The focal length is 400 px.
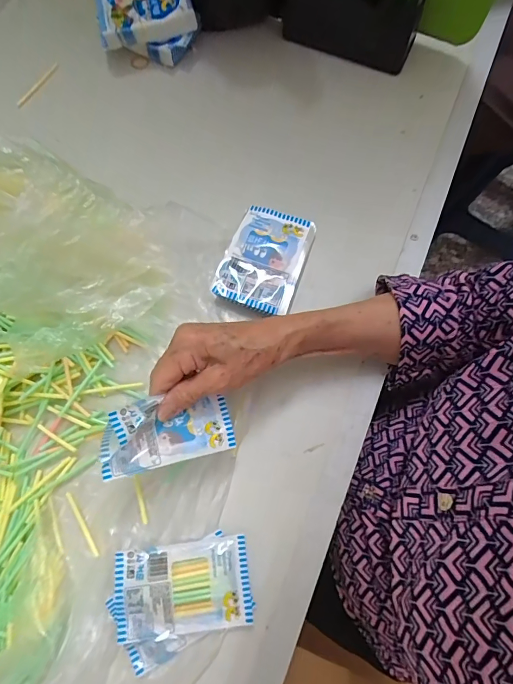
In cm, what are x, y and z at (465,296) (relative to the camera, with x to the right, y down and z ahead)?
(17.3, -3.8, 33.9)

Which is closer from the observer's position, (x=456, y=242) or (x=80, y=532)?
(x=80, y=532)

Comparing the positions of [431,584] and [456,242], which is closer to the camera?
[431,584]

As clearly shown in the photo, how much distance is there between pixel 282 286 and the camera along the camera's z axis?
38.3 centimetres

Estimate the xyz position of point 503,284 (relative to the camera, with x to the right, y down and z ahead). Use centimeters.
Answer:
(19.8, -4.6, 32.9)

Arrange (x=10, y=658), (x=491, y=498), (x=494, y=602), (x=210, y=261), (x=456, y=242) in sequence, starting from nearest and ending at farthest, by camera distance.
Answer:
(x=494, y=602) → (x=491, y=498) → (x=10, y=658) → (x=210, y=261) → (x=456, y=242)

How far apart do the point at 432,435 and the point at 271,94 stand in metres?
0.450

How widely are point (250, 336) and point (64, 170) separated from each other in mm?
181

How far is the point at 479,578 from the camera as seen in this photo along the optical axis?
233mm

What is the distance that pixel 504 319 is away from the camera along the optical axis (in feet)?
1.039

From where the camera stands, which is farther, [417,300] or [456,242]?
[456,242]

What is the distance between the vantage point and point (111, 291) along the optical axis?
0.335m

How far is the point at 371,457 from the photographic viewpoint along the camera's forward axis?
0.394 metres

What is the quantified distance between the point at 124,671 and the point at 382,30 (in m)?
0.736

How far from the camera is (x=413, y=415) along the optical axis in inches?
15.51

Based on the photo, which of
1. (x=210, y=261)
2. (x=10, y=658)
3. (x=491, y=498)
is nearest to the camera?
(x=491, y=498)

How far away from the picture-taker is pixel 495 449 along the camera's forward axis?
267 mm

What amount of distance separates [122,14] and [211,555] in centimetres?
56.7

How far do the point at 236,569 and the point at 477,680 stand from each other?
6.75 inches

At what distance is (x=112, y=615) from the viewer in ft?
1.001

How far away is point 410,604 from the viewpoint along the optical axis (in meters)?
0.271

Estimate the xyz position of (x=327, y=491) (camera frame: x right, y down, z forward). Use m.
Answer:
(0.062, 0.130, 0.346)

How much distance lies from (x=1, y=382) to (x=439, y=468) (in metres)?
0.368
